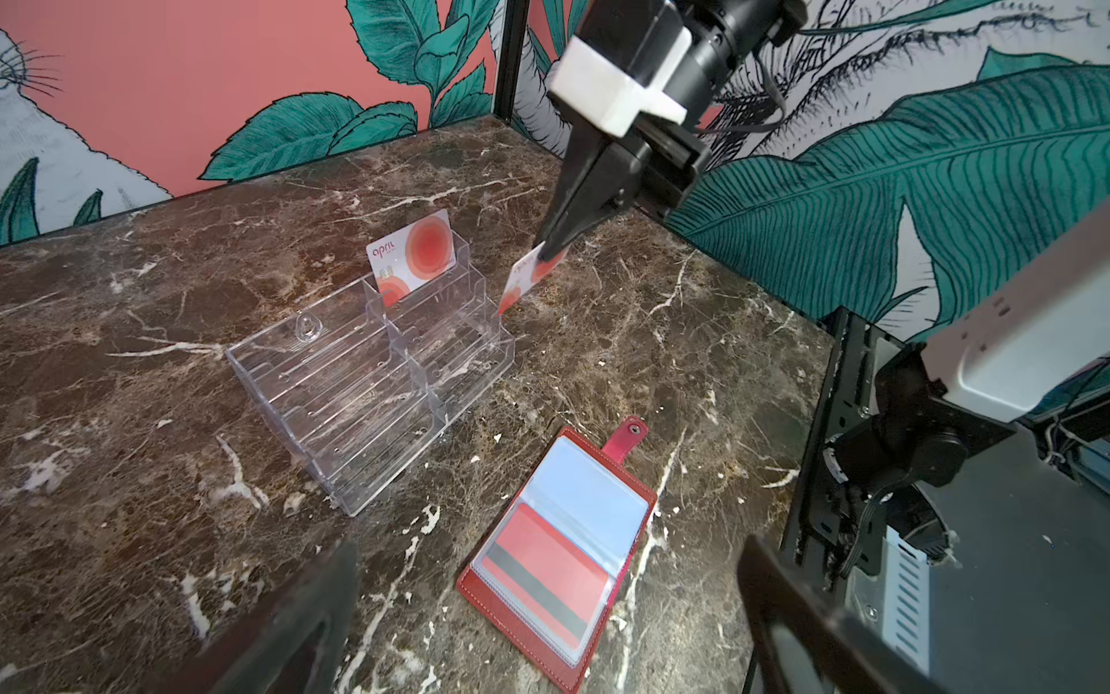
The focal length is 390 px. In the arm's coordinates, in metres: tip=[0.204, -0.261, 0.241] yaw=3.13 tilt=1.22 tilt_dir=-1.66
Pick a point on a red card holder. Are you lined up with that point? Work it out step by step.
Red card holder: pixel (533, 533)
Spot straight below the gripper: (466, 664)
Gap right in the image ≈ 0.043 m
Gap up in the image ≈ 0.075 m
Image right, in the arm's axes = (cos(yaw), sin(yaw)) = (cos(3.13), sin(3.13)) = (-1.000, 0.012)
Image up, in the arm's axes = (-sin(yaw), cos(yaw)) = (-0.012, -1.000)
Move = gap right · image right + gap up · image up = 0.043 · (-1.000, 0.012) + 0.075 · (-0.012, -1.000) = (-0.044, -0.074) m
New position = tip + move = (0.204, -0.261) + (-0.044, -0.074) = (0.160, -0.335) m
Distance to move = √((-0.044)² + (-0.074)²) = 0.086 m
Lined up (within 0.02 m)? 0.086 ≥ 0.02, so no
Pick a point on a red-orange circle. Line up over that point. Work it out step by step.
Red-orange circle: pixel (429, 237)
Spot straight below the gripper: (466, 664)
Gap right in the image ≈ -0.073 m
Gap up in the image ≈ 0.271 m
Image right, in the arm's axes = (cos(yaw), sin(yaw)) = (cos(3.13), sin(3.13)) = (-1.000, 0.012)
Image up, in the arm's axes = (-sin(yaw), cos(yaw)) = (-0.012, -1.000)
Move = gap right · image right + gap up · image up = -0.073 · (-1.000, 0.012) + 0.271 · (-0.012, -1.000) = (0.070, -0.272) m
New position = tip + move = (0.204, -0.261) + (0.070, -0.272) = (0.274, -0.533) m
Distance to move = √(0.070² + (-0.272)²) = 0.281 m
Lined up before the move (within 0.02 m)? 0.281 ≥ 0.02, so no
